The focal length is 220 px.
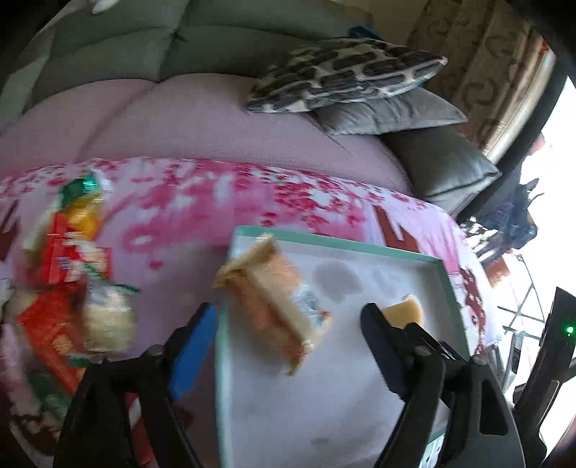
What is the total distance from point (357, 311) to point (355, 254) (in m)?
0.066

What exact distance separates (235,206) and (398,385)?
232mm

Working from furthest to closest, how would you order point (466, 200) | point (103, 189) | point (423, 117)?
point (466, 200) → point (423, 117) → point (103, 189)

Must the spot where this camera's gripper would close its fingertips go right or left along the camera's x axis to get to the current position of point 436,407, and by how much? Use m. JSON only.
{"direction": "right", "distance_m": 0.044}

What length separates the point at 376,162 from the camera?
43.2cm

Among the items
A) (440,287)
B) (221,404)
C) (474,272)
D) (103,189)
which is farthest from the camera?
(474,272)

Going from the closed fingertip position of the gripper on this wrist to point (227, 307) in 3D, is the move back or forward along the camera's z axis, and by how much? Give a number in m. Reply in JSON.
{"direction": "forward", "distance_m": 0.047}

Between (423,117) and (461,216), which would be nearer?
(423,117)

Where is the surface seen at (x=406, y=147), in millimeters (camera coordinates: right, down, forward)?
(305, -257, 465)

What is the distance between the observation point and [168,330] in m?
0.156

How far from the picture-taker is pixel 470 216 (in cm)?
77.9

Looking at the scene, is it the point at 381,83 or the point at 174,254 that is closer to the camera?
the point at 174,254

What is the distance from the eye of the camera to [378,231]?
29.9cm

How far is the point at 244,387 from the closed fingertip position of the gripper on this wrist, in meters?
0.085

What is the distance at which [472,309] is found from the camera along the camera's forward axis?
0.900 feet

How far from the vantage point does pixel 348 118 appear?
39.7 centimetres

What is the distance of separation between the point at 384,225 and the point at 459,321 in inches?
7.25

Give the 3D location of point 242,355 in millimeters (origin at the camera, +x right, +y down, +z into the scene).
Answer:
(-37, 88, 163)

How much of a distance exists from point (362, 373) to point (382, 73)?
1.552ft

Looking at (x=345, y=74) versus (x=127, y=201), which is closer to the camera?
(x=127, y=201)

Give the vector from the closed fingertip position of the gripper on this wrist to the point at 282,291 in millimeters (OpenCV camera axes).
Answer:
(-3, -1, 37)

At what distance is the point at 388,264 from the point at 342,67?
1.212 feet

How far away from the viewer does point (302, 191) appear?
295 mm

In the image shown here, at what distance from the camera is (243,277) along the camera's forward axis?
0.566 ft

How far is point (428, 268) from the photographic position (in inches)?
10.89

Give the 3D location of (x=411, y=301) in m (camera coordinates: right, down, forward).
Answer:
(0.123, 0.053, 0.189)

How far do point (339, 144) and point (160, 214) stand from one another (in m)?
0.358
